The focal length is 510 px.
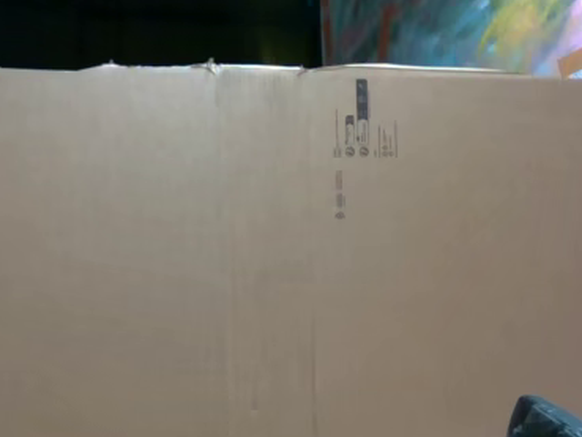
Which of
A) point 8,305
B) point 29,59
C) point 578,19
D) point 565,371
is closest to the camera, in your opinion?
point 8,305

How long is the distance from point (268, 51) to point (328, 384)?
222.1cm

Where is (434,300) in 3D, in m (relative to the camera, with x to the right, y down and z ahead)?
(0.235, 0.137, 0.879)

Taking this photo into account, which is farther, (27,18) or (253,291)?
(27,18)

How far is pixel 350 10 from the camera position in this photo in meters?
2.46

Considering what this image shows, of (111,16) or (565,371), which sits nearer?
(565,371)

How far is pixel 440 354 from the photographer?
880mm

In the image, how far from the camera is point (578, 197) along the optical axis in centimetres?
97.0

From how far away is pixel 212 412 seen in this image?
2.503 ft

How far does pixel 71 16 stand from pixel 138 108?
6.581ft

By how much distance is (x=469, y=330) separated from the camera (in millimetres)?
897

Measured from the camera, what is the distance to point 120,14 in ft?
8.09

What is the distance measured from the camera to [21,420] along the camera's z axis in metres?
0.68

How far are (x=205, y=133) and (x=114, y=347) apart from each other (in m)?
0.35

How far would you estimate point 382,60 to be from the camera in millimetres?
2174

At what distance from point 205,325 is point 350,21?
2.04 metres

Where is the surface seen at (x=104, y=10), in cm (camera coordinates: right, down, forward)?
(-90.7, -101.4, 244.1)

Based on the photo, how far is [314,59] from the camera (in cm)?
279.8

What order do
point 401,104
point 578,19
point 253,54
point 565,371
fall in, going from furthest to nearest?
point 253,54
point 578,19
point 565,371
point 401,104

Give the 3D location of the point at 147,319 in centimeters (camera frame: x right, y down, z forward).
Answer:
(-21.4, 15.0, 73.8)

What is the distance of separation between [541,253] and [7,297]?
2.881 feet

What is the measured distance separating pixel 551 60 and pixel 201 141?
40.22 inches

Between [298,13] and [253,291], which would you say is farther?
[298,13]
